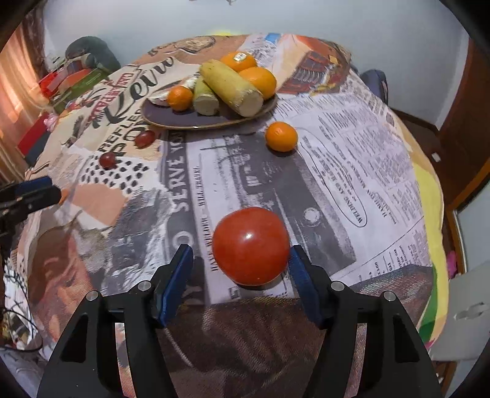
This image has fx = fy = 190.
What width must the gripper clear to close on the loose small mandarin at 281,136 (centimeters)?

3.4

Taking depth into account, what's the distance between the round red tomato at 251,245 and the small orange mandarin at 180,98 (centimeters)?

21.1

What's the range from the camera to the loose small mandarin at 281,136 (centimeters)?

17.4

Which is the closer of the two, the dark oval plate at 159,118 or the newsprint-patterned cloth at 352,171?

newsprint-patterned cloth

